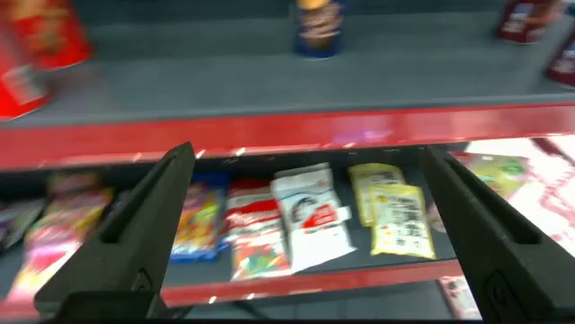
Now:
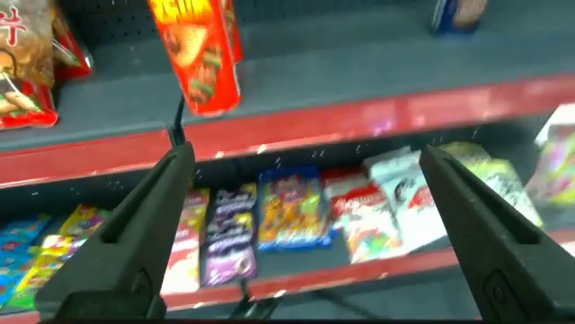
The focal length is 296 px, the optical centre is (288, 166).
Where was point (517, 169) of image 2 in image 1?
[429, 195]
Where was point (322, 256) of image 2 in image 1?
[203, 270]
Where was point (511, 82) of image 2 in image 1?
[321, 113]
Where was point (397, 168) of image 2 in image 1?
[300, 185]
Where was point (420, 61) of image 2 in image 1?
[253, 81]
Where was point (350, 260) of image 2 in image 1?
[231, 277]
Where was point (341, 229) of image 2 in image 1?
[231, 243]
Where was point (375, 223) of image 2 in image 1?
[266, 240]
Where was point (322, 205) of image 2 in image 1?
[218, 217]
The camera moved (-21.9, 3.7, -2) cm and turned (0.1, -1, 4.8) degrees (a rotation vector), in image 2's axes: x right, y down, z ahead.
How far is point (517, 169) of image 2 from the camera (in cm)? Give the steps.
In image 1: (429, 195)
Lens distortion: small
Without the rotation = (429, 195) rotated by (-0.1, 1, -4.8) degrees = (437, 184)
Disparity in x = 437 - 517 = -80 px
Pixels from centre = 437 - 288 = 149 px
Depth = (focal length * move right - pixels from centre * move ahead) / disparity = (296 * (-21.9) - 149 * (-2)) / (-80) = (-6482.4 - (-298)) / (-80) = -6184.4 / (-80) = 77.3 cm
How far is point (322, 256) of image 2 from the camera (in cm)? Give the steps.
In image 1: (203, 270)
Lens distortion: small
Without the rotation = (203, 270) rotated by (-0.1, 1, -4.8) degrees = (217, 277)
Disparity in x = 217 - 322 = -105 px
Pixels from centre = 217 - 288 = -71 px
Depth = (focal length * move right - pixels from centre * move ahead) / disparity = (296 * (-21.9) - (-71) * (-2)) / (-105) = (-6482.4 - 142) / (-105) = -6624.4 / (-105) = 63.1 cm
